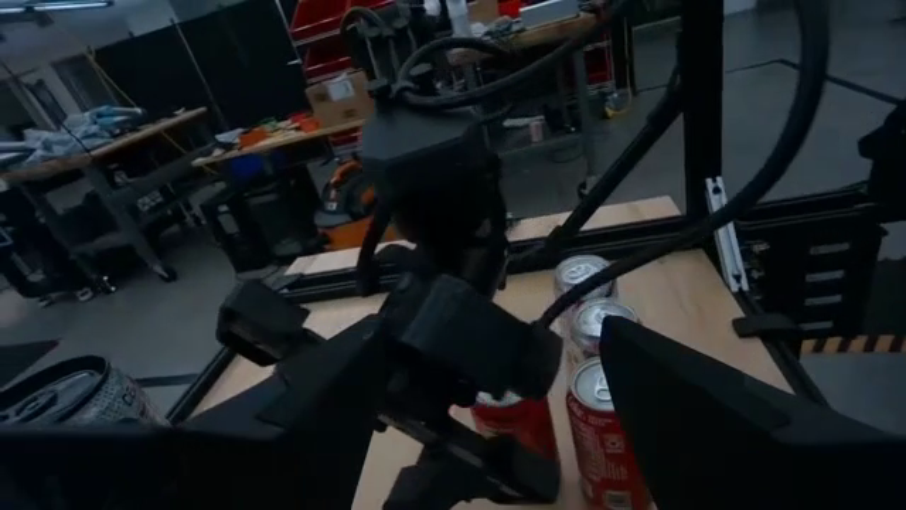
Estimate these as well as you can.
Query: Assuming grippers parked at each side edge of the image and the closer one picks things up, will the left gripper pick up the red can near column 615, row 465?
Result: No
Query: For the red can near column 615, row 465 to come late in a sideways sweep across the picture, which side should the sweep start on, right or left?
Result: Left
